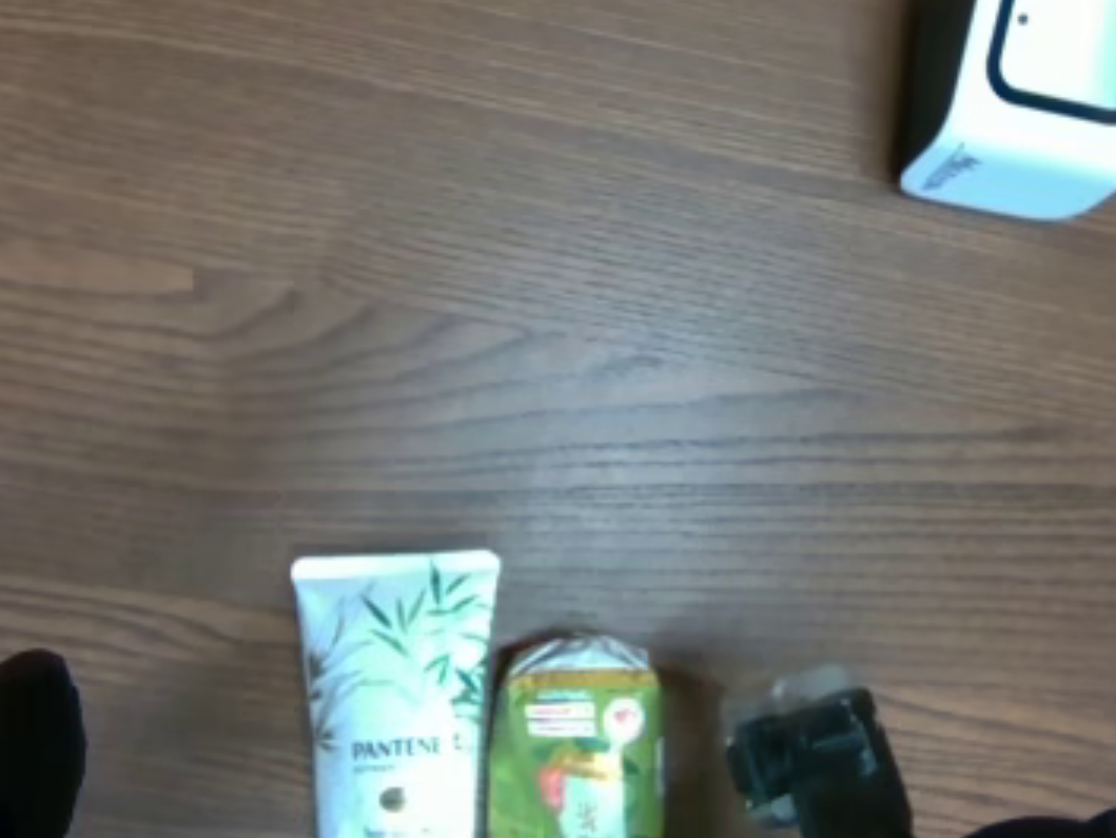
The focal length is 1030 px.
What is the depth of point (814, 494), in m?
0.43
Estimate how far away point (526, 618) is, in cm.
40.2
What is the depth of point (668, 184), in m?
0.44
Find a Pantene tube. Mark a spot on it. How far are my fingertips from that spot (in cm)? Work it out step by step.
Where the fingertips would meet: at (594, 711), depth ≈ 9.5 cm
Pantene tube: at (390, 608), depth ≈ 38.3 cm
Forward = object depth − fingertip depth = 38.3 − 9.5 = 28.8 cm
Right of the fingertips ≈ -7.9 cm
Down from the fingertips ≈ 6.3 cm
Distance = √(forward² + right² + down²) = √(28.8² + (-7.9)² + 6.3²) = 30.5 cm
